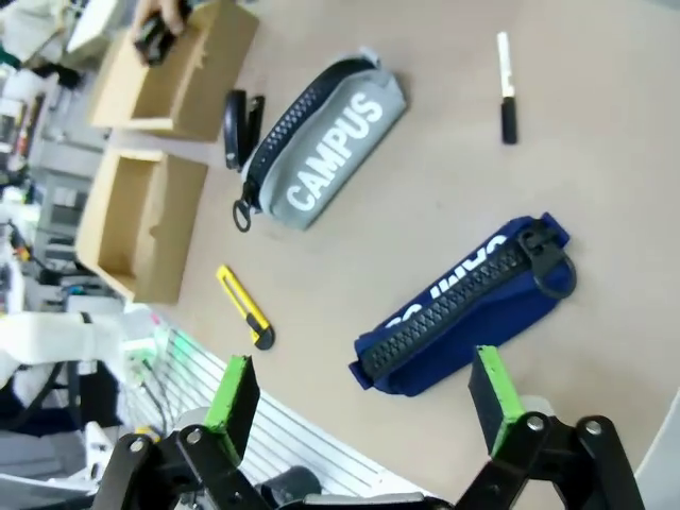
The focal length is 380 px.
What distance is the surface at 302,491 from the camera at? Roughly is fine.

57 cm

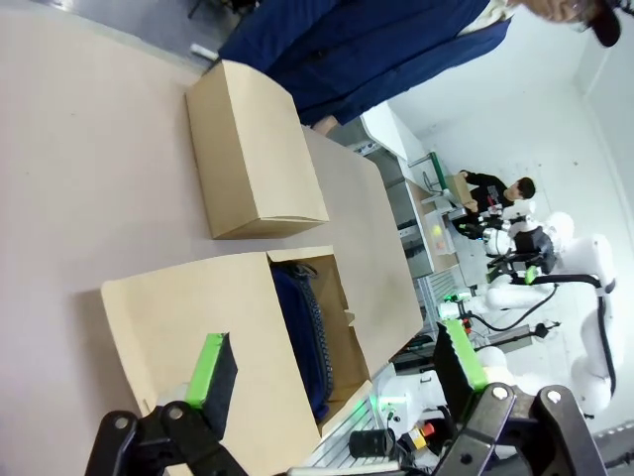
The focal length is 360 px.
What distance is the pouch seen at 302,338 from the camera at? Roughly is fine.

46 cm

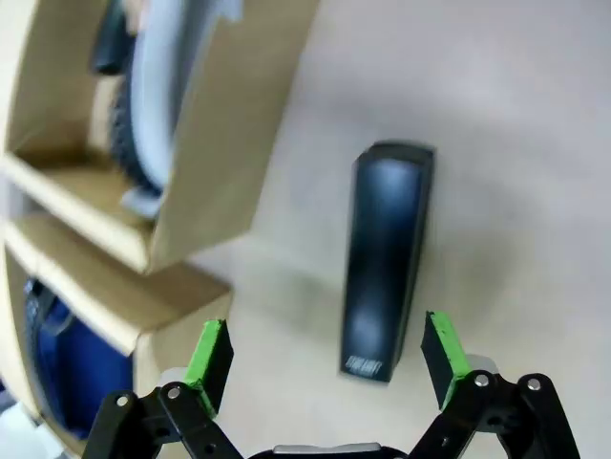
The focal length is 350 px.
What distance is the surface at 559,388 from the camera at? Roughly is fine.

16 cm

